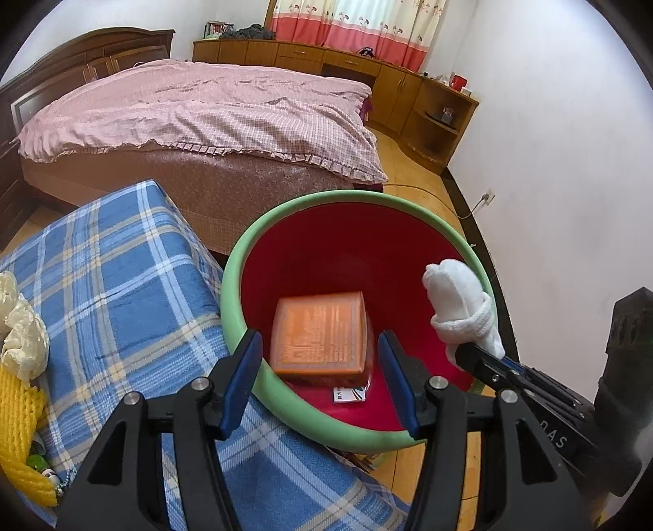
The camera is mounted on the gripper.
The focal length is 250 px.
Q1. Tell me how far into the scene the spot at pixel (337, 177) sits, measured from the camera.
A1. roughly 21.5 in

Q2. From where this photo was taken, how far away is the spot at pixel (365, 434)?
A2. roughly 4.5 in

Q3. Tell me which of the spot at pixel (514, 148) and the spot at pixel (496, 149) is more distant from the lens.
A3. the spot at pixel (496, 149)

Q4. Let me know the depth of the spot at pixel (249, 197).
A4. roughly 22.3 in

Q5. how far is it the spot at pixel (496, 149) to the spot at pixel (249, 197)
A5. roughly 60.2 in

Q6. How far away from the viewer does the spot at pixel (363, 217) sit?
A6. roughly 10.7 in

